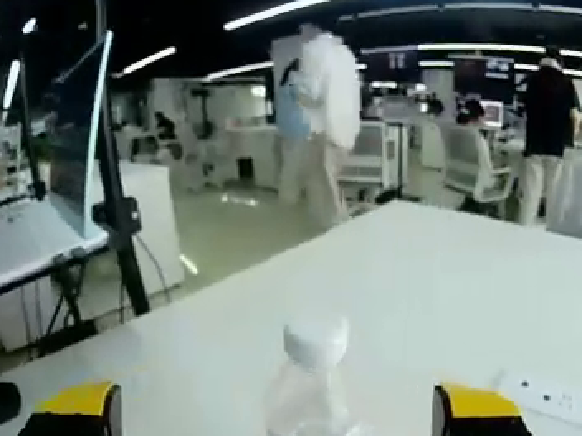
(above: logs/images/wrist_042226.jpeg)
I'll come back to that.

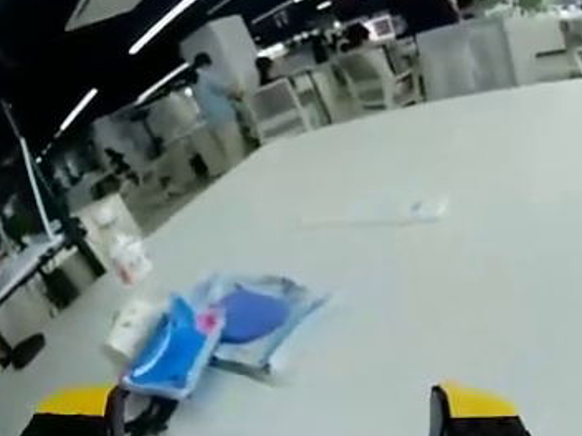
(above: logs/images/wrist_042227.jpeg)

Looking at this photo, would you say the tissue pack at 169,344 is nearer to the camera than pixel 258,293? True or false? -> True.
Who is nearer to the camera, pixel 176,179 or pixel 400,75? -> Pixel 400,75.
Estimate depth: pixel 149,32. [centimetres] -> 447.4 cm.
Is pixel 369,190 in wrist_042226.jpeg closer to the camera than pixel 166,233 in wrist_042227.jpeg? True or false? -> False.
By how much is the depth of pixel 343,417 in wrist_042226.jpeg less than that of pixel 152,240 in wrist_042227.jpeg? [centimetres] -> 68.1 cm.
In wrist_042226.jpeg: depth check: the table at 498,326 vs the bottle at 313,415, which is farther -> The table.
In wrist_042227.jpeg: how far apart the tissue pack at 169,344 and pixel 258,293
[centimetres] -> 13.2 cm.
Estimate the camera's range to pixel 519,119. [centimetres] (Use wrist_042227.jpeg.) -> 56.2 cm.
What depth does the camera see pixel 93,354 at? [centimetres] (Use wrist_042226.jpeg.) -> 38.1 cm.
